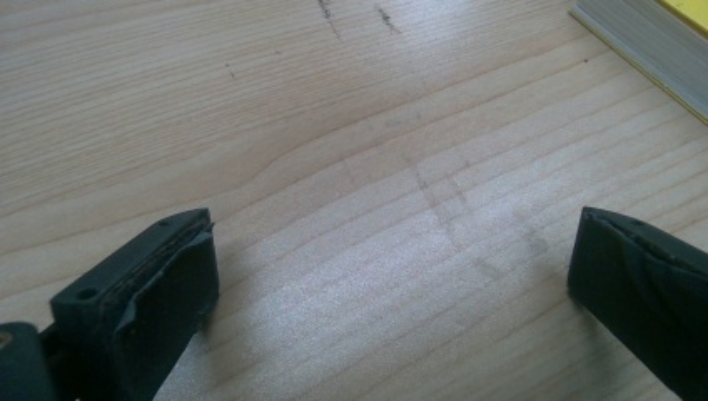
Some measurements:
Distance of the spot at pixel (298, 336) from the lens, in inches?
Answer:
It's 3.7 in away.
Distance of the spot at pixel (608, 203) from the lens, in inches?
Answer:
It's 4.2 in away.
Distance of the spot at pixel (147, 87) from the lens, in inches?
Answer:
It's 5.1 in away.
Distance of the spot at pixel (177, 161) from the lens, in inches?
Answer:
It's 4.6 in away.
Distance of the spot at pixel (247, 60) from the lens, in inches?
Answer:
It's 5.3 in away.
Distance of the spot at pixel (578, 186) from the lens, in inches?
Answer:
It's 4.3 in away.
